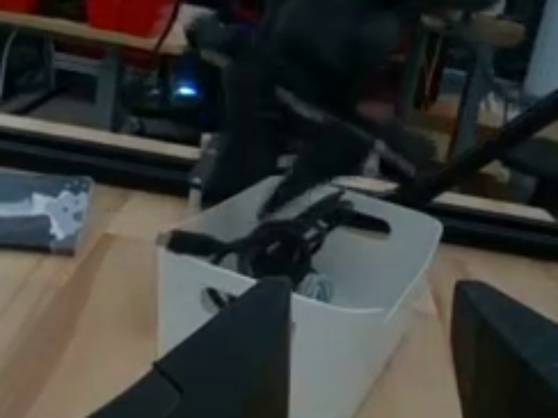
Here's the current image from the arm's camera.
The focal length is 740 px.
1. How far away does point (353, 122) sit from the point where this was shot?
45 cm
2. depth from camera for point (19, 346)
45 cm
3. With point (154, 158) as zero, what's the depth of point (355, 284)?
-23 cm
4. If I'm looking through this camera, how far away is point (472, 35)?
187 cm
